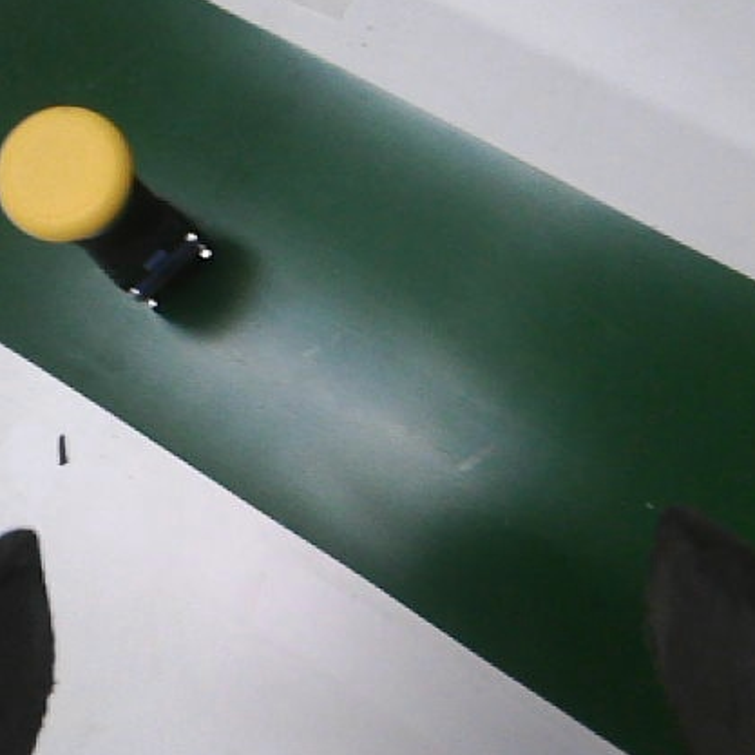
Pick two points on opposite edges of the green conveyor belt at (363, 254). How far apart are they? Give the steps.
True size: about 14.4 cm
Edges: (235, 490), (436, 121)
Apparent size = sqrt((436 - 235)^2 + (490 - 121)^2) = 420 px
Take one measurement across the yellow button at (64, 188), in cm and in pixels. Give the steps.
True size: about 3.2 cm
Edges: (64, 107), (64, 241)
Apparent size = 241 - 107 = 134 px
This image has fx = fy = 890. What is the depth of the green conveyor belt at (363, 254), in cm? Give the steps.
Distance = focal length * true size / apparent size = 890 * 14.4 / 420 = 30.5 cm
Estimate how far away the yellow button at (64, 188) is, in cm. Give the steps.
Distance = focal length * true size / apparent size = 890 * 3.2 / 134 = 21.3 cm
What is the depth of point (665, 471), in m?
0.281
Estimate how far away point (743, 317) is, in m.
0.285
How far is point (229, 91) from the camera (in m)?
0.325
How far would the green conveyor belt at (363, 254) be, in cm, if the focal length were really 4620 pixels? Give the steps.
Distance = focal length * true size / apparent size = 4620 * 14.4 / 420 = 158.4 cm
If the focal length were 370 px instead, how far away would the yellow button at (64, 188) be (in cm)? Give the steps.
Distance = focal length * true size / apparent size = 370 * 3.2 / 134 = 8.8 cm
